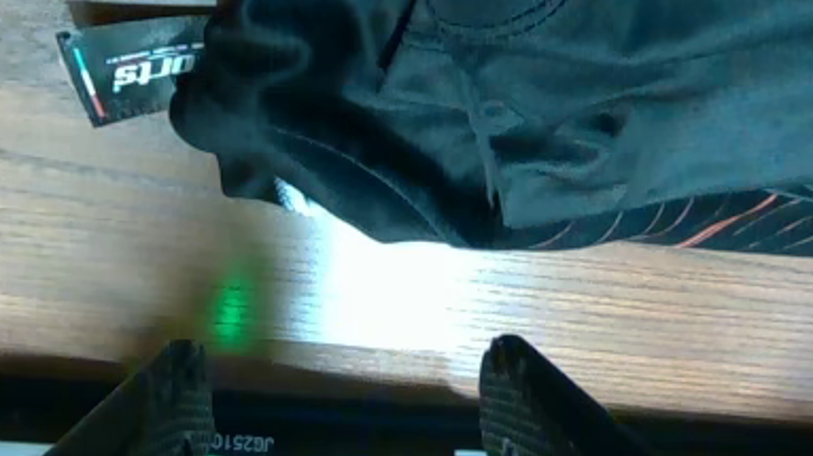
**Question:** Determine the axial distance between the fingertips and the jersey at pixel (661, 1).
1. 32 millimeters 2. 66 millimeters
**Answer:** 2. 66 millimeters

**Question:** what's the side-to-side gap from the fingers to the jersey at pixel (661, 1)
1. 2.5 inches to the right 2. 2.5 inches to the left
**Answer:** 1. 2.5 inches to the right

